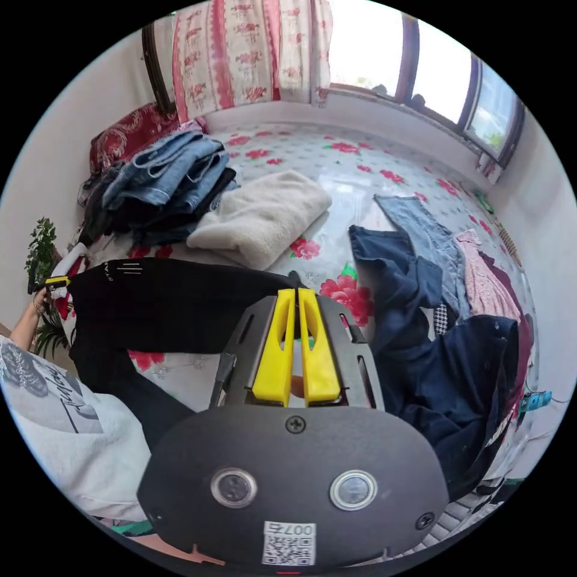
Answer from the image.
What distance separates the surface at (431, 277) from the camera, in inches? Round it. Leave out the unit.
14
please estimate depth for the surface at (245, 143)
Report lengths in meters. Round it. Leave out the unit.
0.84
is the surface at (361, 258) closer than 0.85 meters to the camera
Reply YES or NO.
YES
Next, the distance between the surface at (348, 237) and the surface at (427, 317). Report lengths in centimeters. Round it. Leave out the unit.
34
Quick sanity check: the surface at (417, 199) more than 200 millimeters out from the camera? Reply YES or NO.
YES
